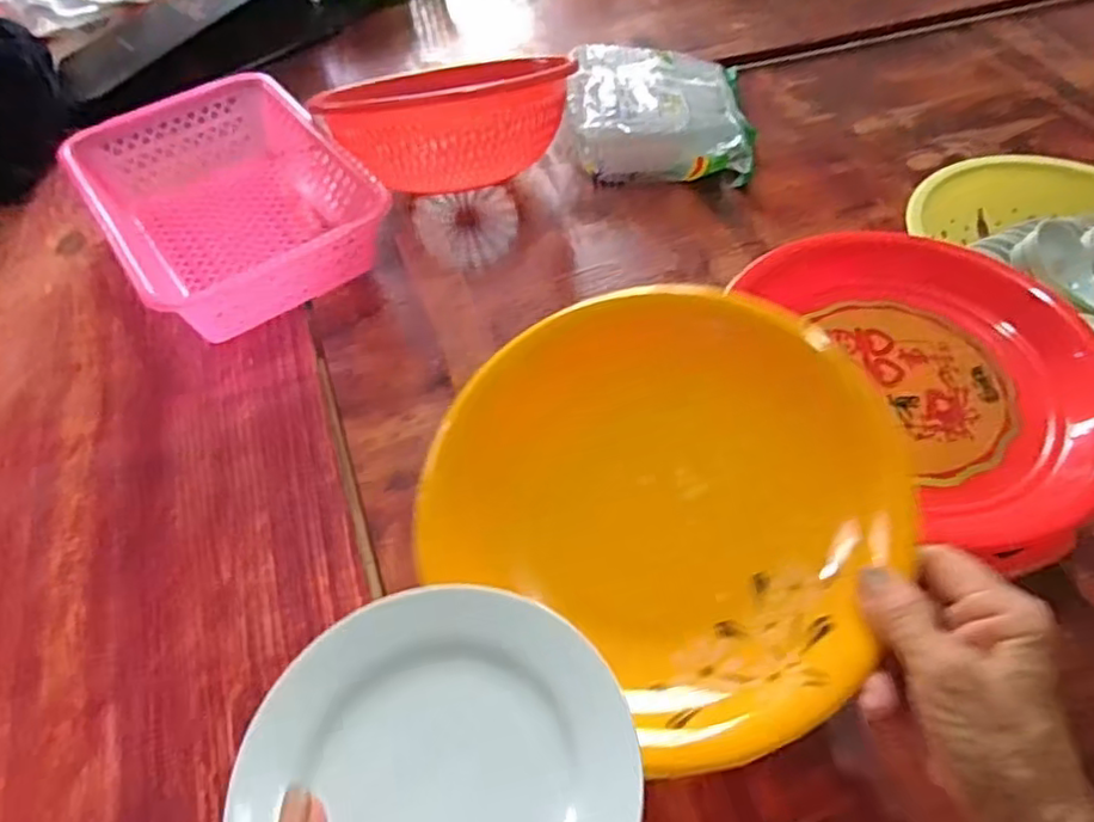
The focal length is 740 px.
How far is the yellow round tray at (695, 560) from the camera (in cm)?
38.6
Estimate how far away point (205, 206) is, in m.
0.668
